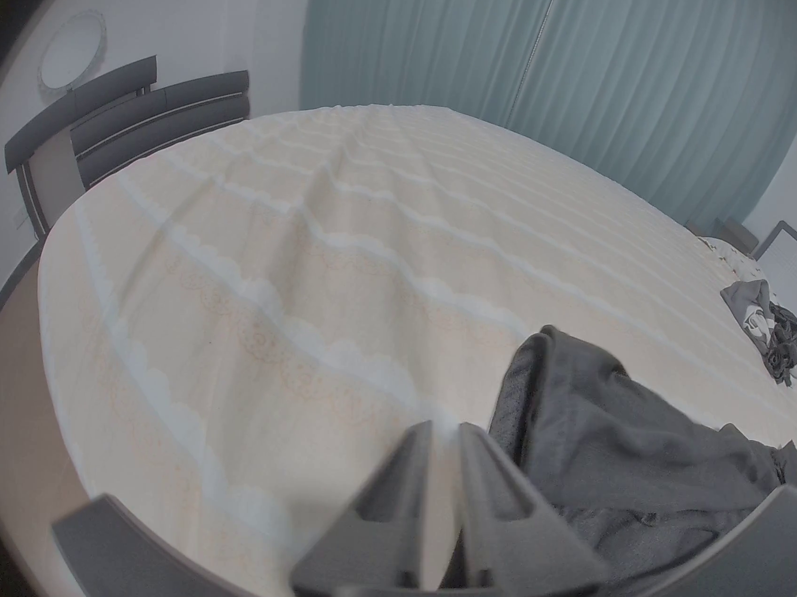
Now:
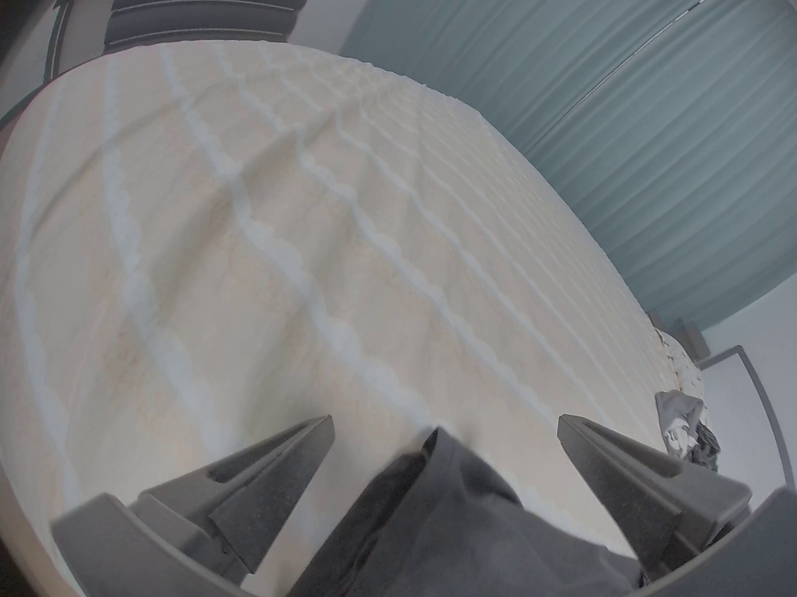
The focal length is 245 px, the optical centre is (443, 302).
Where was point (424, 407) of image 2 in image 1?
[519, 320]
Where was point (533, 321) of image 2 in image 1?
[577, 248]
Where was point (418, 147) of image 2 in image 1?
[417, 151]
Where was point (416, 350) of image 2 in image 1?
[494, 283]
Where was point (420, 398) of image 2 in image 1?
[513, 315]
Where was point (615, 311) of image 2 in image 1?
[649, 228]
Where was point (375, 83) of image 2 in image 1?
[354, 118]
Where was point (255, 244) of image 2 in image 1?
[338, 245]
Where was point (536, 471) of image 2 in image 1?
[635, 360]
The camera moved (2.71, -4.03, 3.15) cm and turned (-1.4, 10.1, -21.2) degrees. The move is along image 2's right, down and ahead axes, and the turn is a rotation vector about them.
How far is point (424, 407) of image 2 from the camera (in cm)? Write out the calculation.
Same point in image 1: (519, 320)
Lens distortion: small
Without the rotation = (519, 320) rotated by (1.4, -10.1, 21.2) degrees = (464, 331)
Shift in y = 331 - 407 = -76 px
Pixels from centre = 331 - 302 = 29 px
Depth = (focal length × move down - pixels from centre × move ahead) / shift = (245 × (-4.03) - 29 × 3.15) / (-76) = (-987.35 - 91.35) / (-76) = -1078.7 / (-76) = 14.2 cm
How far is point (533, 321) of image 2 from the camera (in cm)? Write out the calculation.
Same point in image 1: (577, 248)
Lens distortion: too large to triangulate
Depth by eye ≈ 26.6 cm
